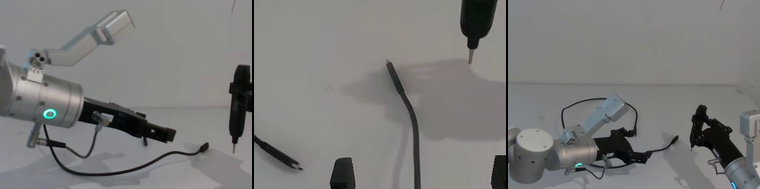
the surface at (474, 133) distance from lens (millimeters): 278
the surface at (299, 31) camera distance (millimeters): 379
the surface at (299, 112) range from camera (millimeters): 303
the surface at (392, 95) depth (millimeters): 310
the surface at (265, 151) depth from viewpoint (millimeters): 275
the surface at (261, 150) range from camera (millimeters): 283
